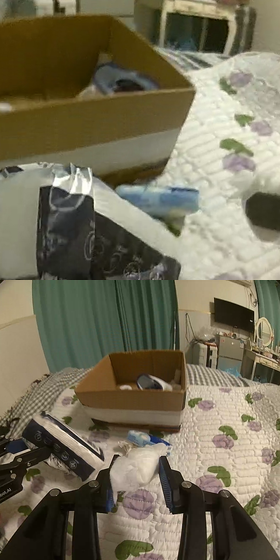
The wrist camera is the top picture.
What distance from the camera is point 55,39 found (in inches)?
14.84

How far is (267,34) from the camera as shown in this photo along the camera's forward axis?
2593mm

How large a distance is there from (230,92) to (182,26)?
2.22m

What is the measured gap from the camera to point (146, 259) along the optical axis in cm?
13.4

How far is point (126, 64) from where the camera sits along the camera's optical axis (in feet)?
1.28

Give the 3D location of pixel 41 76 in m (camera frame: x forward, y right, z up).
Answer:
(0.395, -0.123, 0.084)

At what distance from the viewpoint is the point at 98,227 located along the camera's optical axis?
0.12 metres

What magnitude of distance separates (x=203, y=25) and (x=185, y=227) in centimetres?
267.5

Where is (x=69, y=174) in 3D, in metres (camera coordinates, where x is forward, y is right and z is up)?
(0.116, -0.026, -0.013)

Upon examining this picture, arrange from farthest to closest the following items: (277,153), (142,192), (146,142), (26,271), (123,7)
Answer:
1. (123,7)
2. (277,153)
3. (146,142)
4. (142,192)
5. (26,271)

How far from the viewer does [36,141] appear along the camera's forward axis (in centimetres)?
22.8

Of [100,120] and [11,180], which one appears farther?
[100,120]

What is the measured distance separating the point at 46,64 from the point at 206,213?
0.26 metres

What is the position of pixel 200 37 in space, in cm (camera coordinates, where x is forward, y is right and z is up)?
(273.0, 57.9, 91.0)

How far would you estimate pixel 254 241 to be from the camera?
0.28 m

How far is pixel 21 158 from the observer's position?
0.753 ft

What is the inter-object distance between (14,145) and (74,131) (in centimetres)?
4.7

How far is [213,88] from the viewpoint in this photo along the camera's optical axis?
53.4cm

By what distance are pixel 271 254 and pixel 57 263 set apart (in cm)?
23.4

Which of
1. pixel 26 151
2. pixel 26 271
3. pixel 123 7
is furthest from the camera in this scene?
pixel 123 7

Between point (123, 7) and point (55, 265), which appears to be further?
point (123, 7)

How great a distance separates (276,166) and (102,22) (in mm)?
284

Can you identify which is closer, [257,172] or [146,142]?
[146,142]
